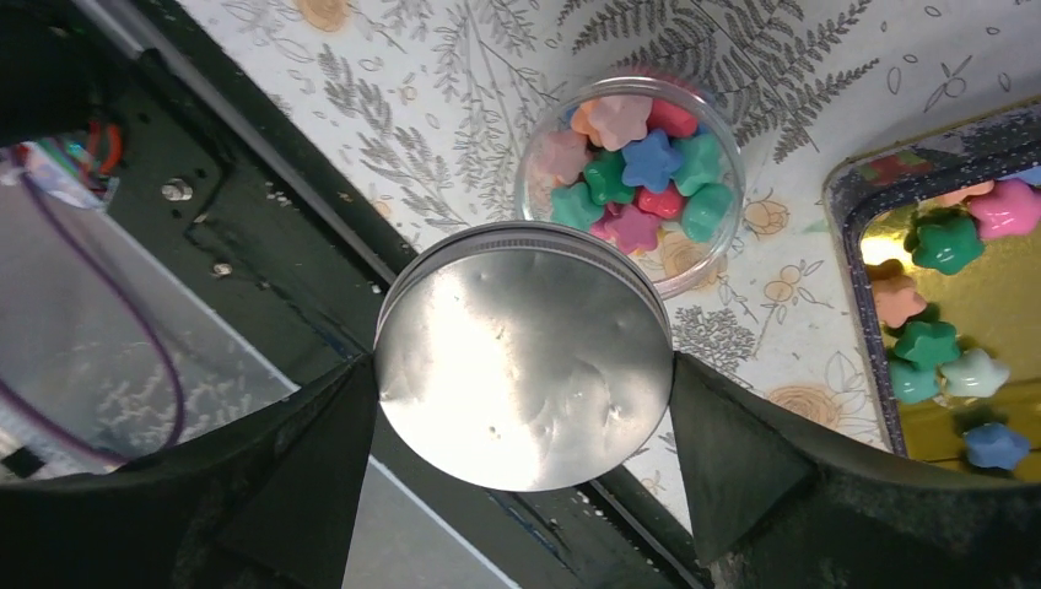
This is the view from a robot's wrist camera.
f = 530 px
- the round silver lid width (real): 7.7 cm
